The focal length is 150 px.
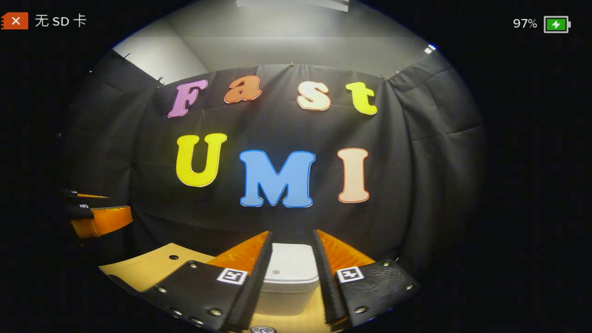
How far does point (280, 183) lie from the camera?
2.101 ft

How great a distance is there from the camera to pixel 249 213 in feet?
2.041

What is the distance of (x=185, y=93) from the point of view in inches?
23.66

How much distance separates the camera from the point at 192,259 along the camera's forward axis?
45.4 centimetres

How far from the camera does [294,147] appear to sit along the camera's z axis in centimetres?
66.3

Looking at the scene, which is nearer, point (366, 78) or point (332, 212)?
point (332, 212)

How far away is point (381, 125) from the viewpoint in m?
0.715

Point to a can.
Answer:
(263, 329)

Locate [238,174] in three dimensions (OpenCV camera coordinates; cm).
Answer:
(-25.0, 2.3, 63.1)

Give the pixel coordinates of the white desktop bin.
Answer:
(287, 270)

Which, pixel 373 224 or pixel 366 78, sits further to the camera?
pixel 366 78

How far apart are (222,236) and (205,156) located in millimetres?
449

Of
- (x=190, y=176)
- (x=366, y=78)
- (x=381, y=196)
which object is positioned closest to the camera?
(x=190, y=176)

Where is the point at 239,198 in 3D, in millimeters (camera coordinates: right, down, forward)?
(-249, 146, 624)

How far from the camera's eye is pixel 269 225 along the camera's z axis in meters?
0.623

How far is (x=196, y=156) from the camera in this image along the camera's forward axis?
611mm

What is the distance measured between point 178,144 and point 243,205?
50.2 centimetres

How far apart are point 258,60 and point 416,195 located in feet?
4.831

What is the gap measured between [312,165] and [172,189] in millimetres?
737
